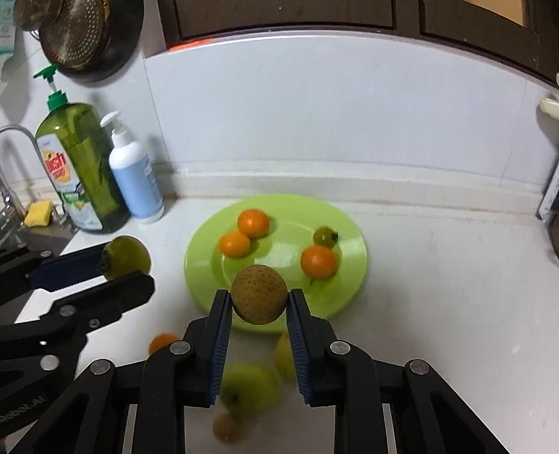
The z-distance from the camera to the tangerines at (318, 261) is 28.3 cm.
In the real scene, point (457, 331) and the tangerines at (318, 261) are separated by 18.4 cm, point to point.
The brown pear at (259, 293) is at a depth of 11.0 cm.
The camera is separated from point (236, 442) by 17.5 cm.
